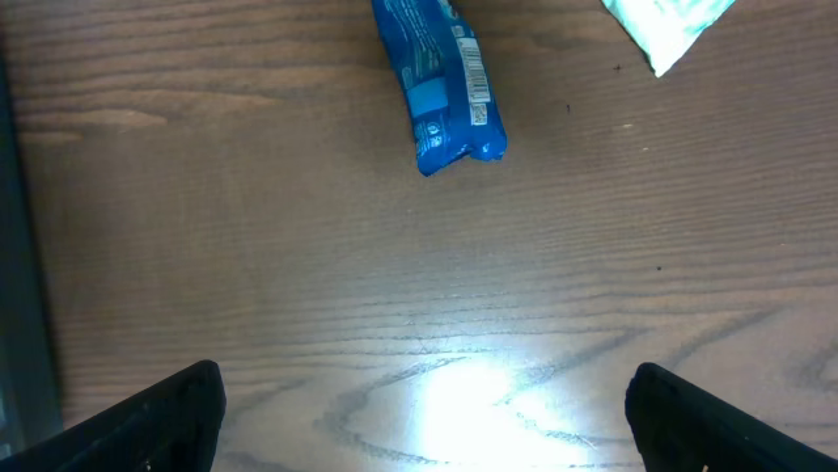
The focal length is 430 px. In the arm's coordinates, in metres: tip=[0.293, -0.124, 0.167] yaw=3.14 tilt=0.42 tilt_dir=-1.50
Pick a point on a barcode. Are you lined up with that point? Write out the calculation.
Barcode: pixel (469, 51)
Where the gripper would land: (428, 280)
Offset right in the picture ≈ 0.021 m
Offset up in the picture ≈ 0.131 m
Picture right, in the arm's axes = (cos(yaw), sin(yaw)) = (cos(3.14), sin(3.14)) = (-1.000, 0.002)
Picture up, in the arm's axes = (-sin(yaw), cos(yaw)) = (-0.002, -1.000)
Move = offset right · picture right + offset up · picture up = 0.021 · (-1.000, 0.002) + 0.131 · (-0.002, -1.000) = (-0.021, -0.131) m
Goal = tip + move = (0.293, -0.124) + (-0.021, -0.131) = (0.272, -0.255) m
Distance to move = √((-0.021)² + (-0.131)²) = 0.133 m
Lined up (within 0.02 m)? 0.133 ≥ 0.02, so no
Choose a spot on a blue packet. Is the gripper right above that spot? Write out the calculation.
Blue packet: pixel (428, 39)
Where the gripper would land: (428, 280)
Offset right in the picture ≈ -0.001 m
Offset up in the picture ≈ 0.137 m
Picture right, in the arm's axes = (cos(yaw), sin(yaw)) = (cos(3.14), sin(3.14)) = (-1.000, 0.002)
Picture up, in the arm's axes = (-sin(yaw), cos(yaw)) = (-0.002, -1.000)
Move = offset right · picture right + offset up · picture up = -0.001 · (-1.000, 0.002) + 0.137 · (-0.002, -1.000) = (0.001, -0.137) m
Goal = tip + move = (0.293, -0.124) + (0.001, -0.137) = (0.294, -0.261) m
Distance to move = √(0.001² + (-0.137)²) = 0.137 m
Lined up (within 0.02 m)? 0.137 ≥ 0.02, so no
